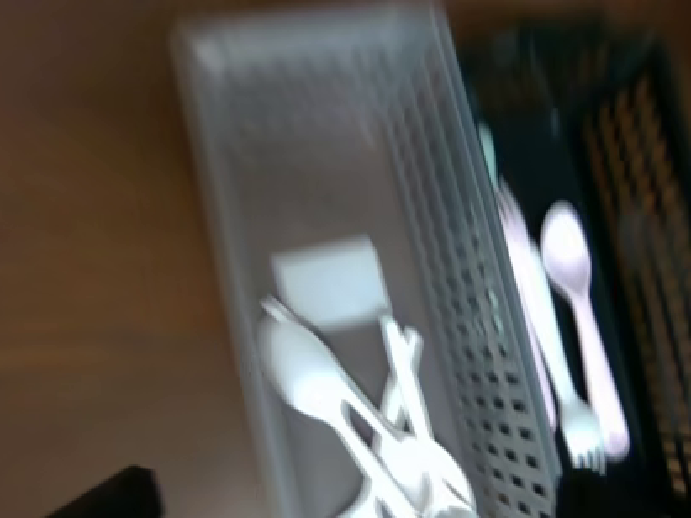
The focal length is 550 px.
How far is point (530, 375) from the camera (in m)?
0.25
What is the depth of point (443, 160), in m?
0.28
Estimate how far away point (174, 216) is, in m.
0.32
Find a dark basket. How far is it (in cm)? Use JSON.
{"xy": [570, 83], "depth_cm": 32.7}
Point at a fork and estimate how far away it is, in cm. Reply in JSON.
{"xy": [580, 429], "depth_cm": 33.5}
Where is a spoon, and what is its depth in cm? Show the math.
Pixel: (567, 253)
Endpoints: (555, 203), (610, 460)
Size in pixels = √((610 - 555)² + (460 - 203)²) = 263 px
Real size ≈ 16.4 cm
Depth = focal length · real size / size in pixels = 550 · 16.4 / 263 = 34.3 cm
